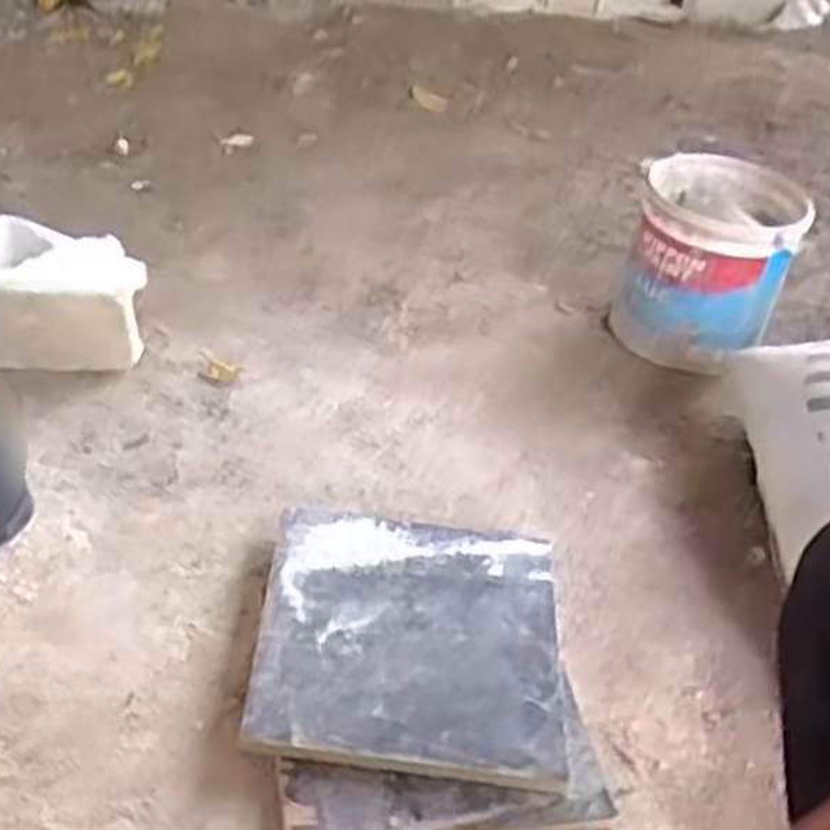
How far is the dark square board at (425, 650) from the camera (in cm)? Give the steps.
Opposite edges: (257, 631), (561, 673)
Real span ≈ 25.9 cm
Apparent span = √((561 − 257)² + (673 − 631)²) = 307 px
Focal length ≈ 1050 px
Depth = focal length × real span ÷ apparent span = 1050 × 25.9 ÷ 307 = 88.6 cm
